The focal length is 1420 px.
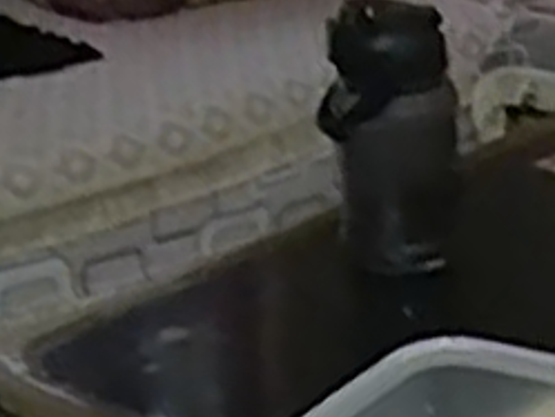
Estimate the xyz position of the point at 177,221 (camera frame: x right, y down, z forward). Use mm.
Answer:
(-114, 16, 1679)

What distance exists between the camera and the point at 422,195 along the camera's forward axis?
1088 mm

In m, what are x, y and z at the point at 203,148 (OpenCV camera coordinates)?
(-0.081, -0.068, 1.652)

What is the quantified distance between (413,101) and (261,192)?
27.73 inches

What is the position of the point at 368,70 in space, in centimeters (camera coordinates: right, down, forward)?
(6.7, -10.1, 104.7)

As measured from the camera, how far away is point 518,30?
2043 mm

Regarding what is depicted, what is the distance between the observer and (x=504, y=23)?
6.662 ft

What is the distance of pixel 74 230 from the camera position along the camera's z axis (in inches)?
61.65

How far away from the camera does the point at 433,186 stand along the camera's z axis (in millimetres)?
1103

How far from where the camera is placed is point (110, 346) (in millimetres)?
1662

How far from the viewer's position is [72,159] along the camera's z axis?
1.530 metres

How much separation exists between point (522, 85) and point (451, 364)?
1.456m

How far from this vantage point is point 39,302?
156.2 cm

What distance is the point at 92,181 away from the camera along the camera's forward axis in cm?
155.8
